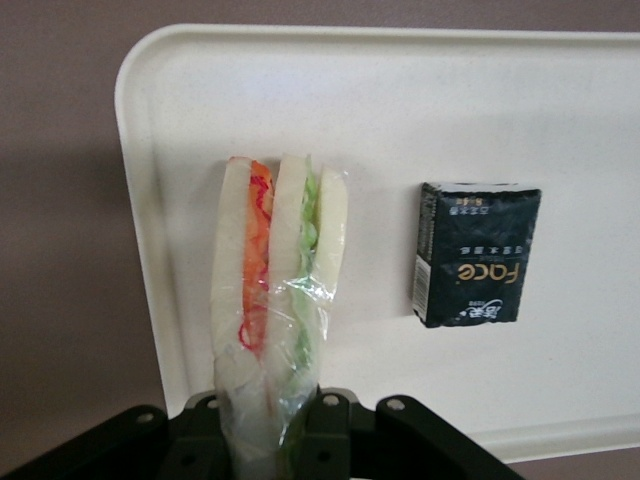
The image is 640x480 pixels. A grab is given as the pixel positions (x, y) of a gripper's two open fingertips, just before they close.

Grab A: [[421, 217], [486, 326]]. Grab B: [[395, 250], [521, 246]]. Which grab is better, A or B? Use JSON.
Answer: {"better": "B", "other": "finger_hits_object"}

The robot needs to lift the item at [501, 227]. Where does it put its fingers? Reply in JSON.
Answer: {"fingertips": [[378, 293], [530, 257]]}

